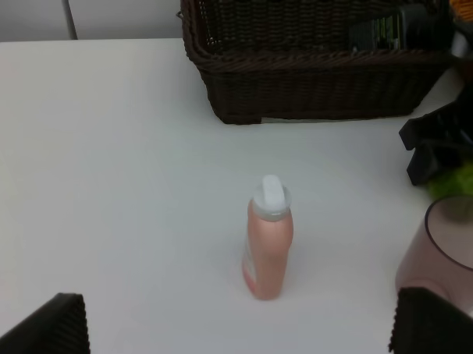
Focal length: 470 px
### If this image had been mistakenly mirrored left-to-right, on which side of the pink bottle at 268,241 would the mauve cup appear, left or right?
left

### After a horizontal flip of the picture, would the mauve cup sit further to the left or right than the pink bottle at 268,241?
left

